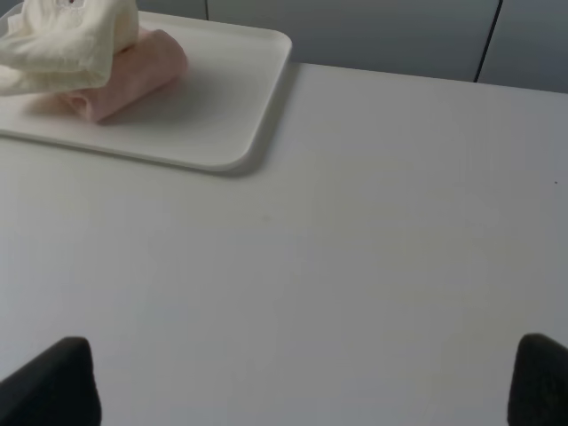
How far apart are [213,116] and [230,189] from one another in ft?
0.37

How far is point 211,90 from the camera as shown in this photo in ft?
2.02

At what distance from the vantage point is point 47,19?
1.742 feet

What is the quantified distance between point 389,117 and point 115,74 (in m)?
0.29

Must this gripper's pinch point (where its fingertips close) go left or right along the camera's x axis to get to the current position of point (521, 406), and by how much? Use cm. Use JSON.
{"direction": "right", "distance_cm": 4.5}

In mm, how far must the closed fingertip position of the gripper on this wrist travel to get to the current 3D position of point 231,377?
283

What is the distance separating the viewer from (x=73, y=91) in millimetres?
531

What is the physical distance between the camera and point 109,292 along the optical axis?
43.2 cm

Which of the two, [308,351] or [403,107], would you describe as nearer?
[308,351]

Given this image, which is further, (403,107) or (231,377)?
(403,107)

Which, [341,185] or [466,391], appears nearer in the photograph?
[466,391]

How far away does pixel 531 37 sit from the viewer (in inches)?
27.45

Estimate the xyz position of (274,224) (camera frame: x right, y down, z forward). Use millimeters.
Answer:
(-7, 7, 484)

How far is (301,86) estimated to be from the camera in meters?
0.63

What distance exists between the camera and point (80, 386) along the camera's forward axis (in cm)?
11.0

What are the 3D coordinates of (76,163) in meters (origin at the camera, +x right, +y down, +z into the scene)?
(-0.203, -0.053, 0.532)

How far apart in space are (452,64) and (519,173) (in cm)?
26.8

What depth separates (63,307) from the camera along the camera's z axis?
423 millimetres

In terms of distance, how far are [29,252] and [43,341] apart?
3.59 inches

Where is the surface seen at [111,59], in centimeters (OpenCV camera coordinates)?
(-16.2, -14.8, 51.0)

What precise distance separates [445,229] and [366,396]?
17.9cm

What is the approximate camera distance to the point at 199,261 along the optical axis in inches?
17.90

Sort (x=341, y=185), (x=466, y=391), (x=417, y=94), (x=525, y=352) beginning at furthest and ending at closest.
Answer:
1. (x=417, y=94)
2. (x=341, y=185)
3. (x=466, y=391)
4. (x=525, y=352)

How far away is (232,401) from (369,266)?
0.528ft

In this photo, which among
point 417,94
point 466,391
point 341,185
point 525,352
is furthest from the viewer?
point 417,94

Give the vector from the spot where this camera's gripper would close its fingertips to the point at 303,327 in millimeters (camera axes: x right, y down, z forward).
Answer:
(12, 55, 295)

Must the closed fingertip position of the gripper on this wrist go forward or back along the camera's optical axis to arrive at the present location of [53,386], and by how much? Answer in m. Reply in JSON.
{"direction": "back", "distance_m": 0.021}
